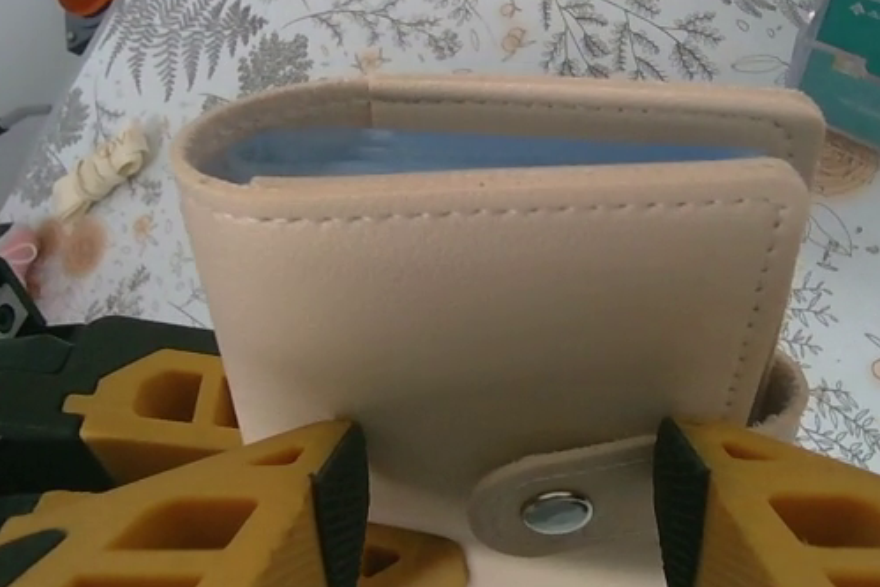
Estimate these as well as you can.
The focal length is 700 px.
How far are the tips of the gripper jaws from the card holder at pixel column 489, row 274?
Distance is 3.2 centimetres.
